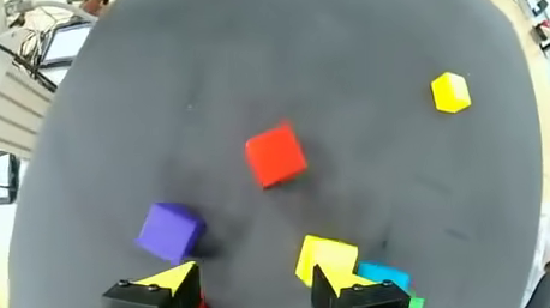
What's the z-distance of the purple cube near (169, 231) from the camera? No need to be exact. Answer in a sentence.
It's roughly 6 inches from the lens.

